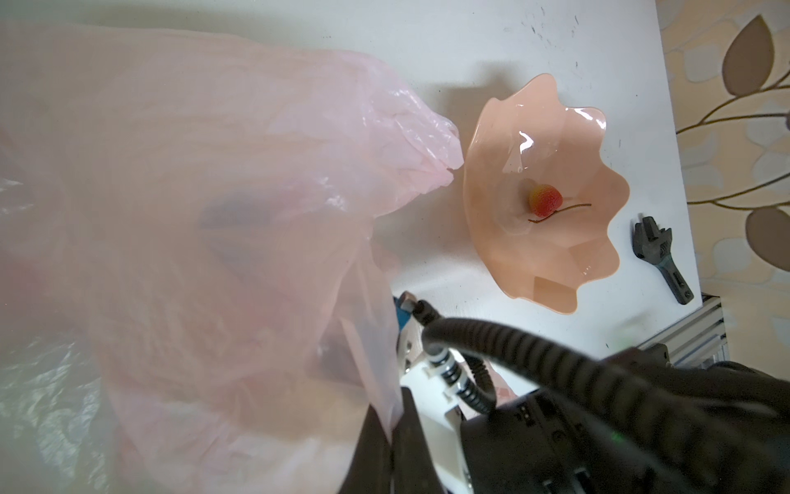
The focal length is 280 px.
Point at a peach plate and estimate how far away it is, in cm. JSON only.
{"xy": [536, 141], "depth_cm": 36.7}
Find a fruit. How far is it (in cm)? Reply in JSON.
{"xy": [544, 196], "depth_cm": 35.5}
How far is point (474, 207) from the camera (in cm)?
34.0
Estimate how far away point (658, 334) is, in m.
0.47
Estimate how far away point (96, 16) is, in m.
0.23
